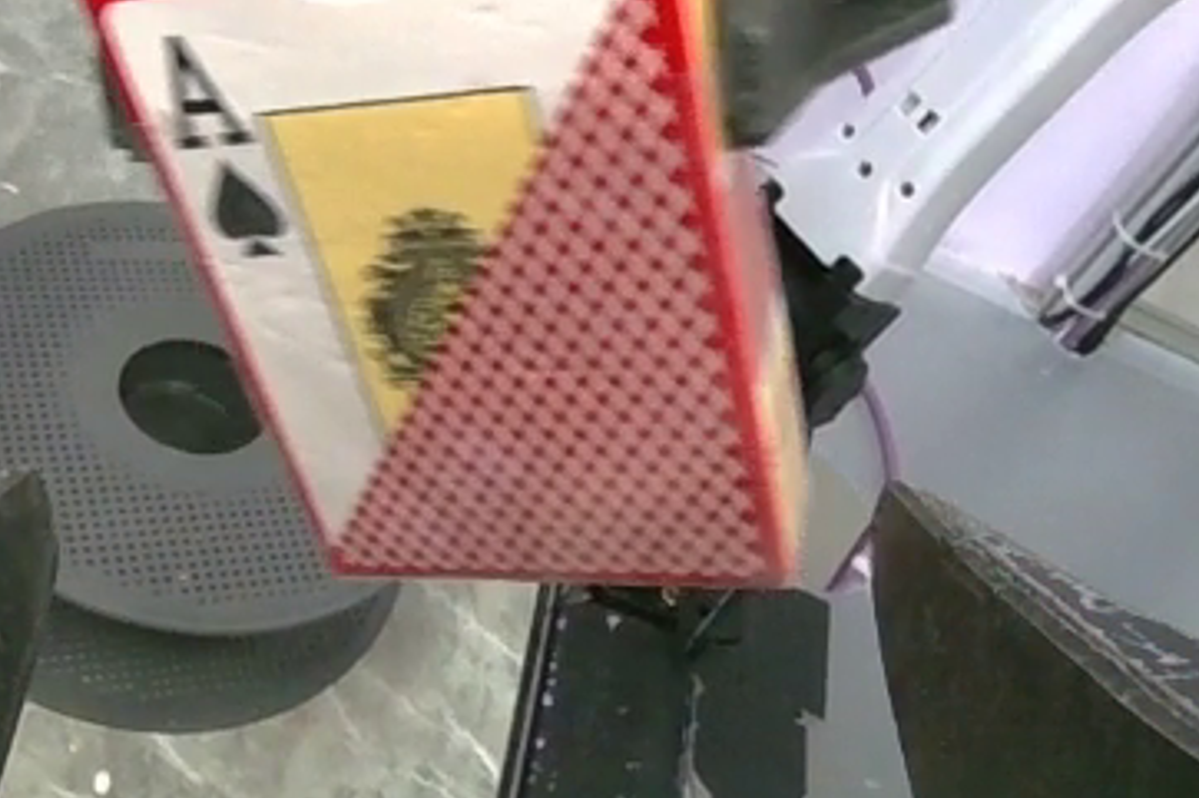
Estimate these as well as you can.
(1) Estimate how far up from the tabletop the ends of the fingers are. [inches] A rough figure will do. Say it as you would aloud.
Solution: Thirteen inches
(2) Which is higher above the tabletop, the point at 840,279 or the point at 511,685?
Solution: The point at 840,279
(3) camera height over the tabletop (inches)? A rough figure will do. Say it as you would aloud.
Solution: Eighteen inches
